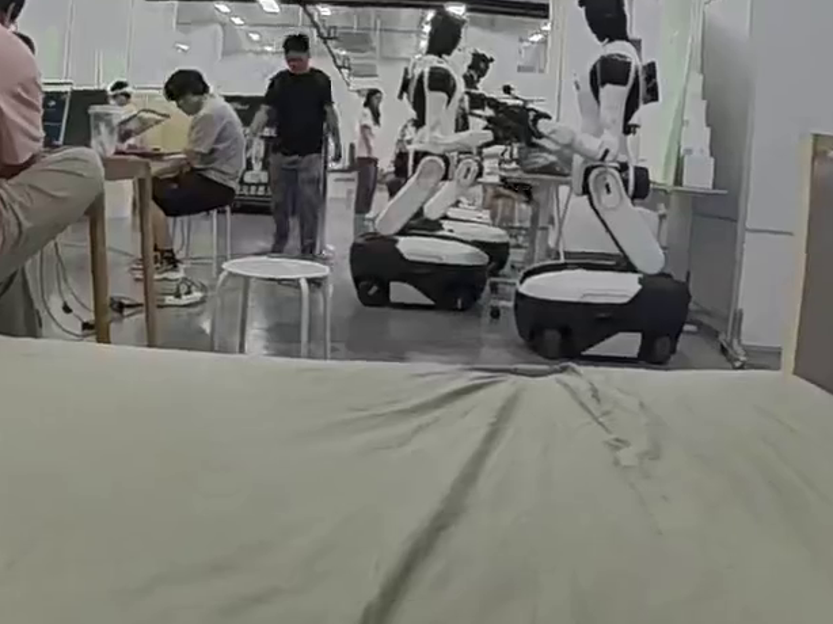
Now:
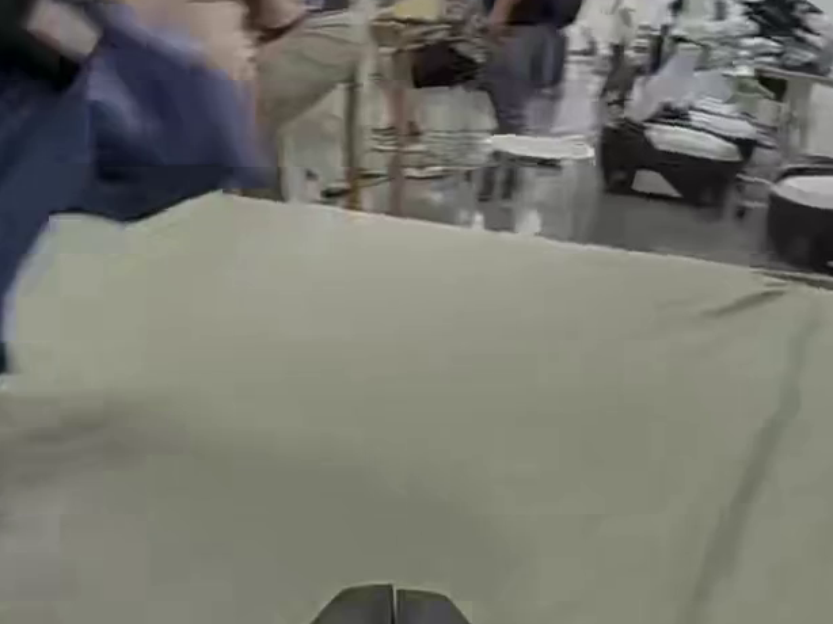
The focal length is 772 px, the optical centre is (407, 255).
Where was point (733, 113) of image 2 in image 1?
[485, 219]
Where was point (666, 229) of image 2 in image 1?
[422, 336]
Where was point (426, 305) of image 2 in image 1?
[136, 427]
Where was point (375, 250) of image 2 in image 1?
[82, 378]
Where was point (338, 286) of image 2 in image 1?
[56, 414]
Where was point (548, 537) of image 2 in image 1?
[220, 618]
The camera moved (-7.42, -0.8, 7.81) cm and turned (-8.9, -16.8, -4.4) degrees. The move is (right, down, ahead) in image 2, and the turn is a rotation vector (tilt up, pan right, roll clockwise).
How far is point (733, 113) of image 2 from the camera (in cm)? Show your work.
Match in image 1: (485, 219)
Lens distortion: too large to triangulate
Depth: about 393.1 cm
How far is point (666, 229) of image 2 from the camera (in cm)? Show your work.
Match in image 1: (422, 336)
Lens distortion: too large to triangulate
Depth: about 313.1 cm
